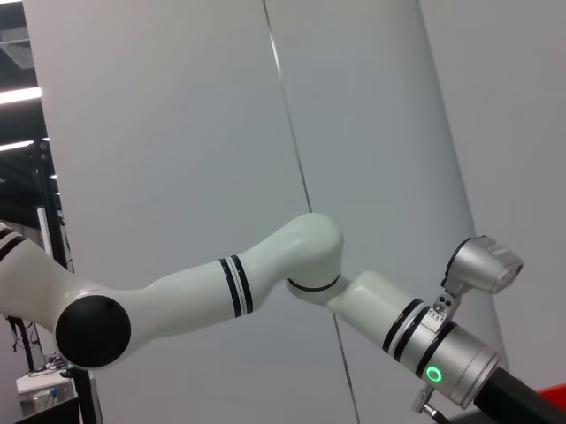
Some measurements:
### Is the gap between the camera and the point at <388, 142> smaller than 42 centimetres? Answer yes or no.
no

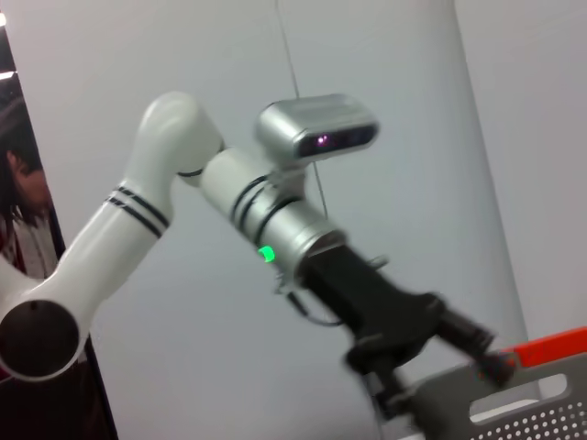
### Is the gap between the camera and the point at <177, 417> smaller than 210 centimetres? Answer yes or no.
yes

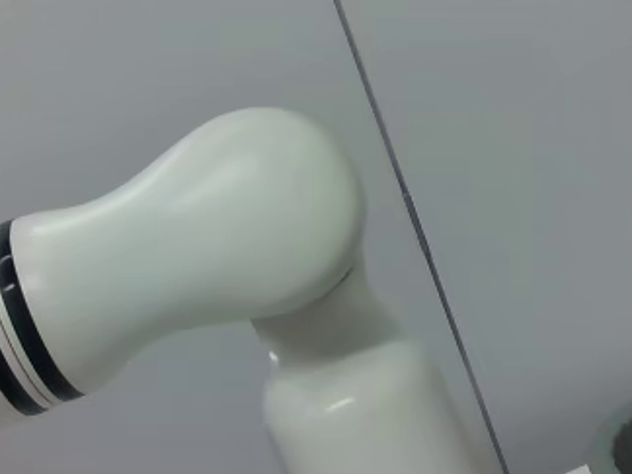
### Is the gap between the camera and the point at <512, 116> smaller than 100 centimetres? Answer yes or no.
yes

